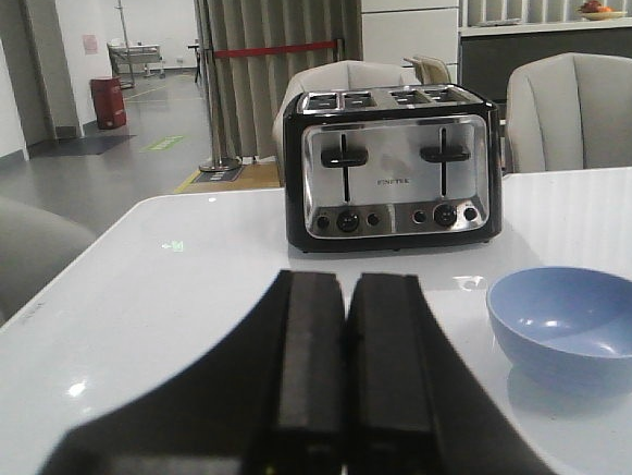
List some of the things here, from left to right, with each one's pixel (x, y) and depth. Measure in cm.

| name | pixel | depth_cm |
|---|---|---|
| beige chair | [36, 245] | 68.8 |
| beige chair | [347, 74] | 159.3 |
| black silver toaster | [392, 168] | 62.0 |

